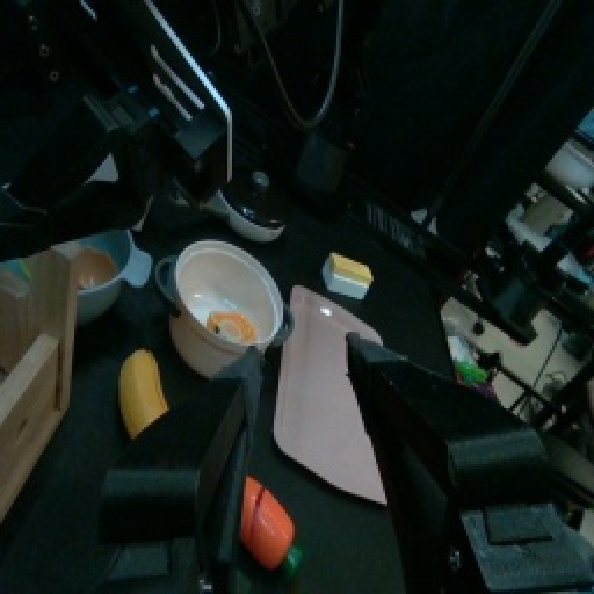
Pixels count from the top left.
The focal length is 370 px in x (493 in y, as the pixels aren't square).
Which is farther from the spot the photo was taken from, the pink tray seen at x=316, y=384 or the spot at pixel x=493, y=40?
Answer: The spot at pixel x=493, y=40.
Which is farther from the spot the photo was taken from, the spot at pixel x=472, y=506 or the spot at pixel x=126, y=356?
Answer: The spot at pixel x=126, y=356.
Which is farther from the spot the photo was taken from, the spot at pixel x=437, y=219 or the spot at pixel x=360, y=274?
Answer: The spot at pixel x=437, y=219.
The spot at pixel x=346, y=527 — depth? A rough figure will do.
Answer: 33 cm.
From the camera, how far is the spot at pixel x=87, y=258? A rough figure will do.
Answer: 33 cm.
